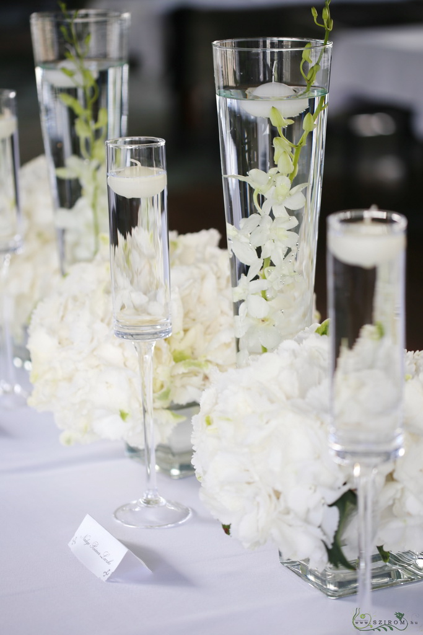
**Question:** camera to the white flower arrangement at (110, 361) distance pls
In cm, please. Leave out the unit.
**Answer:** 130.3

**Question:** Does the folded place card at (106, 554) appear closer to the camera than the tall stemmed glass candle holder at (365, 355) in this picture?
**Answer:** No

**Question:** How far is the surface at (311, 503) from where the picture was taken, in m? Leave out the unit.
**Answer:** 1.005

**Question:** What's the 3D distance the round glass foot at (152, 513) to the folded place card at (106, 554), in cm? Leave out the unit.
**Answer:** 10.9

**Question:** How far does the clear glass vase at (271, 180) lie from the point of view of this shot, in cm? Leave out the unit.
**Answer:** 117.9

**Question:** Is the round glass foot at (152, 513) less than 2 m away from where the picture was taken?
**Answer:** Yes

